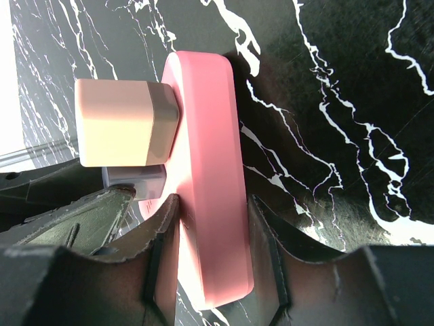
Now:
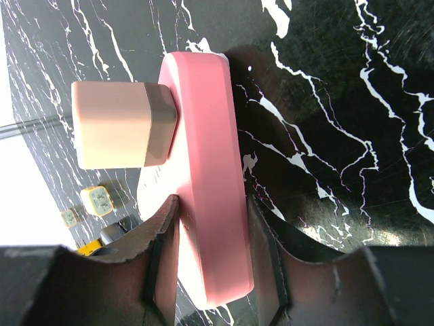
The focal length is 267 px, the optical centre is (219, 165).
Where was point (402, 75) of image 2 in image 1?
[351, 108]
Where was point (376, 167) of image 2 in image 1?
[341, 185]
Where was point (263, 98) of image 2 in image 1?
[243, 126]
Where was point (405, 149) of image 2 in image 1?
[361, 169]
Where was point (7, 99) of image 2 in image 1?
[18, 126]
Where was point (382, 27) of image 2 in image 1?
[331, 70]
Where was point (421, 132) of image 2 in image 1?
[372, 155]
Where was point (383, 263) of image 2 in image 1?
on the gripper
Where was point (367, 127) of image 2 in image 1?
[329, 152]
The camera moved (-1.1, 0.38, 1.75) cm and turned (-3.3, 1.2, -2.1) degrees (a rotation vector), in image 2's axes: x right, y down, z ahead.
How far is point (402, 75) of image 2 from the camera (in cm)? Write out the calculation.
In image 1: (351, 108)
Lens distortion: small
With the camera's turn undone = (351, 108) rotated by (3.3, -1.2, 2.1) degrees = (348, 97)
Disparity in x = 348 − 402 = -54 px
Pixels from centre = 348 − 219 = 129 px
Depth = (focal length × move right − pixels from centre × move ahead) ÷ disparity = (267 × (-1.1) − 129 × 1.75) ÷ (-54) = (-293.7 − 225.75) ÷ (-54) = -519.45 ÷ (-54) = 9.6 cm
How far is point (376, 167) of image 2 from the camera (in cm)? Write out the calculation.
In image 1: (341, 185)
Lens distortion: small
With the camera's turn undone = (341, 185) rotated by (3.3, -1.2, 2.1) degrees = (333, 174)
Disparity in x = 333 − 376 = -43 px
Pixels from centre = 333 − 219 = 114 px
Depth = (focal length × move right − pixels from centre × move ahead) ÷ disparity = (267 × (-1.1) − 114 × 1.75) ÷ (-43) = (-293.7 − 199.5) ÷ (-43) = -493.2 ÷ (-43) = 11.5 cm
